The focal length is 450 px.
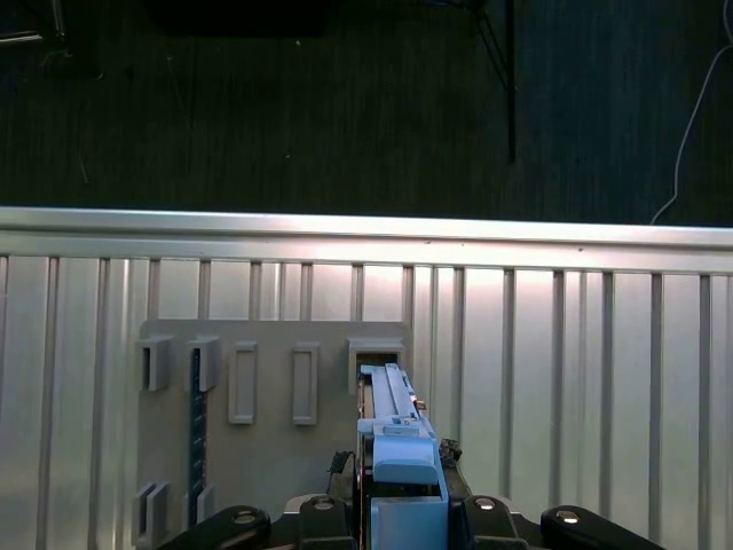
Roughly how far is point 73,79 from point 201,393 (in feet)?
4.00

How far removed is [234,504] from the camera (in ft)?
1.11

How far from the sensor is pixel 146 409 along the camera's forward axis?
0.34 metres

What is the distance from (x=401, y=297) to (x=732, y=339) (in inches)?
10.55

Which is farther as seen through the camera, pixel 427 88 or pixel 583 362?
pixel 427 88

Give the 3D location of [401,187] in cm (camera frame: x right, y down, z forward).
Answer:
(8.9, -23.9, 116.9)

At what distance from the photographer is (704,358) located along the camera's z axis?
0.36 meters

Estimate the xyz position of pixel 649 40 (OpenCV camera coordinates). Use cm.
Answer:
(75.3, -63.7, 119.1)

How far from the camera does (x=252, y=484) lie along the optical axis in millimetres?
338

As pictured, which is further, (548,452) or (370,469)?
(548,452)

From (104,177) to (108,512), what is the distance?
1.05 m

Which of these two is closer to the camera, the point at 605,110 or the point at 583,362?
the point at 583,362

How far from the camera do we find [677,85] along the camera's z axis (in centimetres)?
119.1

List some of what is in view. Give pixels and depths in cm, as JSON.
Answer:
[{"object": "holder", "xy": [269, 391], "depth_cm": 33.8}]

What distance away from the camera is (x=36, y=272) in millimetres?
347

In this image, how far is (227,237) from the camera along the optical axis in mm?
352

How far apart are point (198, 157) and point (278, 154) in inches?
8.20

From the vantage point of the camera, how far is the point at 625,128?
1.18 metres
